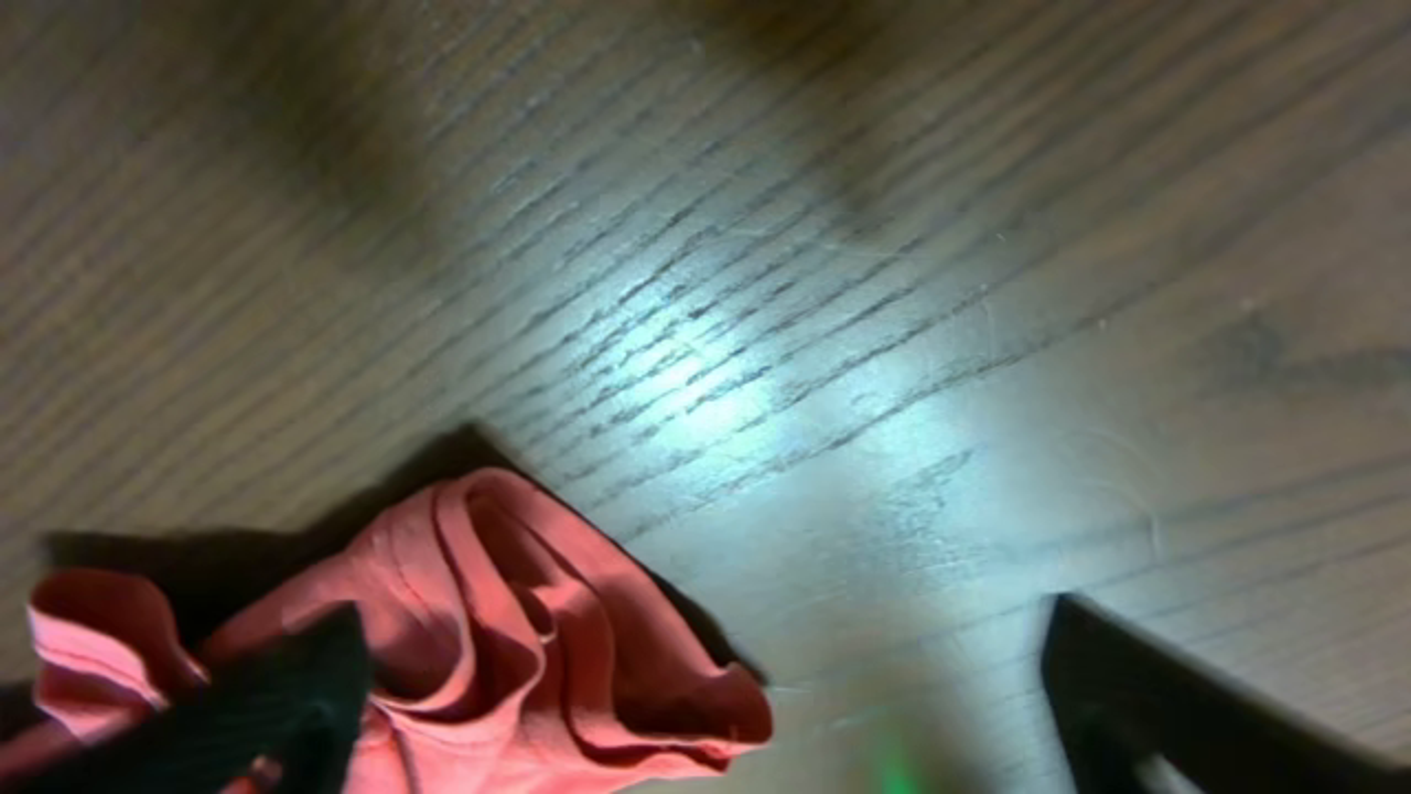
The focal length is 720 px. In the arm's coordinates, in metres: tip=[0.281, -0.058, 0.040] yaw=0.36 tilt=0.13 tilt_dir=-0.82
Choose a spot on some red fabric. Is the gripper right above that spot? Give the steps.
Red fabric: at (556, 691)
Spot straight below the gripper: (686, 426)
Error right in the picture ≈ -0.029 m
Error up in the picture ≈ -0.056 m
Picture right, in the arm's axes = (cos(yaw), sin(yaw)) = (cos(0.36), sin(0.36)) = (0.936, 0.352)
Picture up, in the arm's axes = (-sin(yaw), cos(yaw)) = (-0.352, 0.936)
Move = error right × picture right + error up × picture up = -0.029 × (0.936, 0.352) + (-0.056) × (-0.352, 0.936) = (-0.007, -0.063) m
Target = tip + move = (0.281, -0.058) + (-0.007, -0.063) = (0.274, -0.121) m
Distance to move = √((-0.007)² + (-0.063)²) = 0.063 m
Lined up (within 0.02 m)? 0.063 ≥ 0.02, so no
